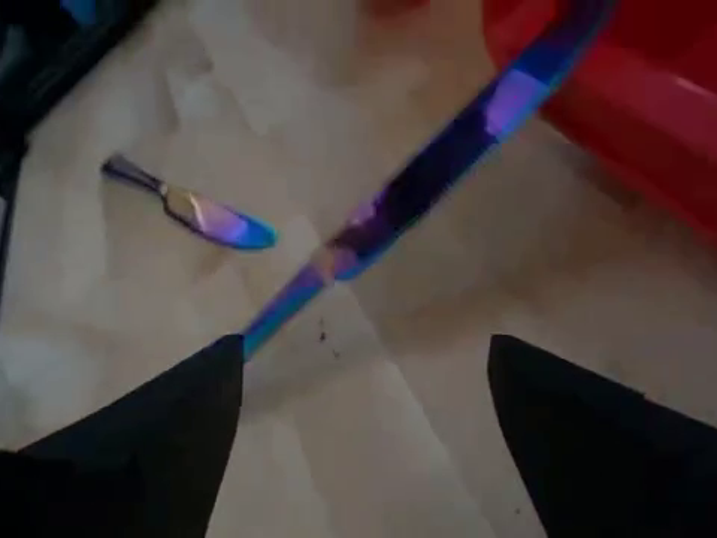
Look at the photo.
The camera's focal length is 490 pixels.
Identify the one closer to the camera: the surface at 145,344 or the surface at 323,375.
The surface at 323,375.
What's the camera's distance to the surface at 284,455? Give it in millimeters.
About 173 mm.
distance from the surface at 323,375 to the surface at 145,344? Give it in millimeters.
About 115 mm.
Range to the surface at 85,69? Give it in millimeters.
About 536 mm.
